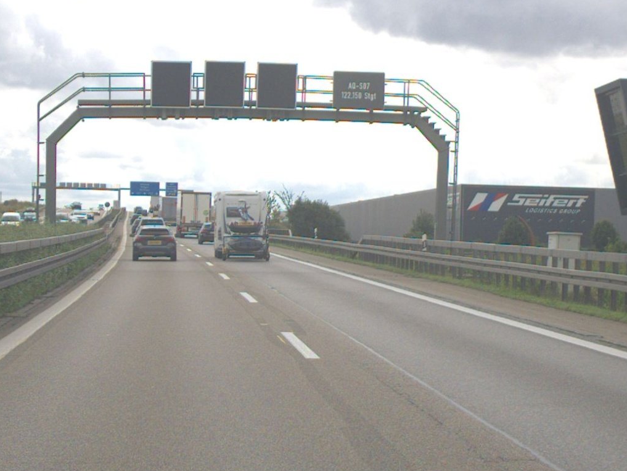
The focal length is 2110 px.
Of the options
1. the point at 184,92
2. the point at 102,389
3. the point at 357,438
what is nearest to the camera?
the point at 357,438

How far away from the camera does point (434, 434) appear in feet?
52.6

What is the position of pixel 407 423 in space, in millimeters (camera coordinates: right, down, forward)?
(745, 1479, 16807)

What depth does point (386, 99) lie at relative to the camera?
241 feet

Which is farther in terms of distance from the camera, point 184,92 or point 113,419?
point 184,92

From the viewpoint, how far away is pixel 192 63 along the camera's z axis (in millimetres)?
72856

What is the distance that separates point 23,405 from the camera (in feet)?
59.6

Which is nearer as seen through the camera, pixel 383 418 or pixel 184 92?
pixel 383 418

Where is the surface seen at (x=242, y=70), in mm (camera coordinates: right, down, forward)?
(-2452, -5666, 73034)

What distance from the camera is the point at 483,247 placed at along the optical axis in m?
64.0

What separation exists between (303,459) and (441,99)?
196 ft

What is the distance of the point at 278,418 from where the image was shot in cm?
1721

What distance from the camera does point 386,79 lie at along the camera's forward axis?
2898 inches

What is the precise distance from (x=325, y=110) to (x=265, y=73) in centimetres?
265

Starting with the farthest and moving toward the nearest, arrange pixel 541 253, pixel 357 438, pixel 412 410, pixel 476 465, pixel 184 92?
pixel 184 92, pixel 541 253, pixel 412 410, pixel 357 438, pixel 476 465

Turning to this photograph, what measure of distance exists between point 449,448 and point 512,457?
614mm

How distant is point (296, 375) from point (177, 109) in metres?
51.3

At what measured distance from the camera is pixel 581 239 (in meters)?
55.0

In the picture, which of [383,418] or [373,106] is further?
[373,106]

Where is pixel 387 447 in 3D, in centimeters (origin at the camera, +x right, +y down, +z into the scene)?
(53, 149, 1503)

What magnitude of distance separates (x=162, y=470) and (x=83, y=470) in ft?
1.65

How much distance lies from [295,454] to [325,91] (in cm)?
5933

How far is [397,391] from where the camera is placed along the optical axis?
781 inches
